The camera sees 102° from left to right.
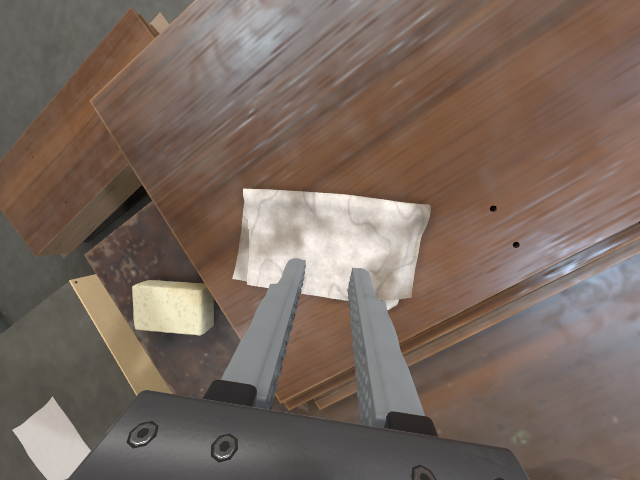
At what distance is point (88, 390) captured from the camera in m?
0.820

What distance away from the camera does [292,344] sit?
251 millimetres

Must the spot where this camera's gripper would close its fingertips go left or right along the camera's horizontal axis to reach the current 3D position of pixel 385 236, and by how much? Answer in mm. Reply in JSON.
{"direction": "right", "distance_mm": 52}

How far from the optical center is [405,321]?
231 millimetres

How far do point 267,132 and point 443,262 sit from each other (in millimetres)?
194

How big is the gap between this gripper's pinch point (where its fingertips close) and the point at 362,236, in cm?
7.4

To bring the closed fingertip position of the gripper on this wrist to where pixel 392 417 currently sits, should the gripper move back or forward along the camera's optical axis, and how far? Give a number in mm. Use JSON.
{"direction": "back", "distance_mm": 99}

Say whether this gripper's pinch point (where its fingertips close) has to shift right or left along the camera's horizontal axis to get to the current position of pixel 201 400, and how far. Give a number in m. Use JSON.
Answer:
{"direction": "left", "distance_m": 0.030}

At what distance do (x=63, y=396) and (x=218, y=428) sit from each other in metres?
1.229

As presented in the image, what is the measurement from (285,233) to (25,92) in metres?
1.844

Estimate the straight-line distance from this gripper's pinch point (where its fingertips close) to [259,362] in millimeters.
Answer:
92

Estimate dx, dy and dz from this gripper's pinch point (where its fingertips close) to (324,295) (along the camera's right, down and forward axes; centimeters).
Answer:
(0.0, 2.8, 7.1)

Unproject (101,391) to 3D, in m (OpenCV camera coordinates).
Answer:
(-0.688, 0.477, 0.812)

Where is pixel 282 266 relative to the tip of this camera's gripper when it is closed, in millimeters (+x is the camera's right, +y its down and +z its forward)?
(-40, 2, 76)

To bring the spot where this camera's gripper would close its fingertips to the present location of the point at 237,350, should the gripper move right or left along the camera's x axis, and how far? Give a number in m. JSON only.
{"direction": "left", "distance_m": 0.031}

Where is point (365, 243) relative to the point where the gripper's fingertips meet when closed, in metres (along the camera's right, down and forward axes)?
(0.036, -0.020, 0.061)

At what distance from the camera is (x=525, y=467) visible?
0.274 m

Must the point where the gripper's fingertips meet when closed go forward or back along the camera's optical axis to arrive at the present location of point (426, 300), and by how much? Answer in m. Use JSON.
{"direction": "forward", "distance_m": 0.060}

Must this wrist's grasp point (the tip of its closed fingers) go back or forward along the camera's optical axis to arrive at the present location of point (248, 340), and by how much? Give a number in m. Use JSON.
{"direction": "back", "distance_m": 0.079}

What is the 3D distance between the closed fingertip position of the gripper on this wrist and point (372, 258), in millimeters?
73
